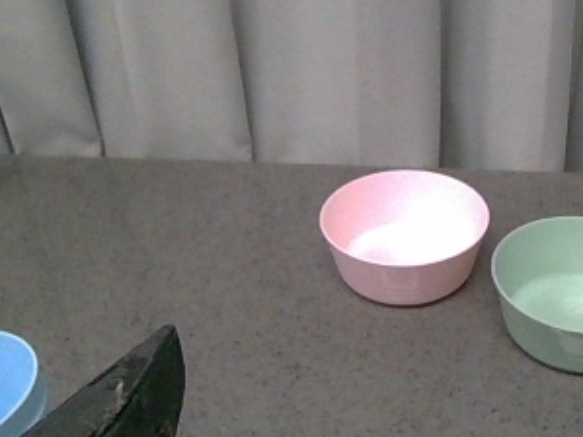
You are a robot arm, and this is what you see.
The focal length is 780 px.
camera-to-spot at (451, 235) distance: 22.8 inches
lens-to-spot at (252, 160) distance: 29.2 inches
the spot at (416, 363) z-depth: 19.2 inches
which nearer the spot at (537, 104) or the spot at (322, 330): The spot at (322, 330)
